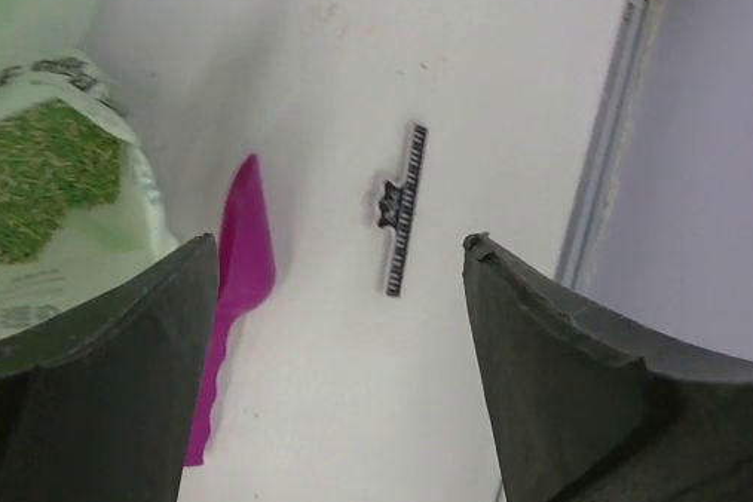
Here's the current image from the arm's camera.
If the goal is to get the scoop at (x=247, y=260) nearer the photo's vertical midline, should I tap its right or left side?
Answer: left
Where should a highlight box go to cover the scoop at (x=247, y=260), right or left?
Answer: left
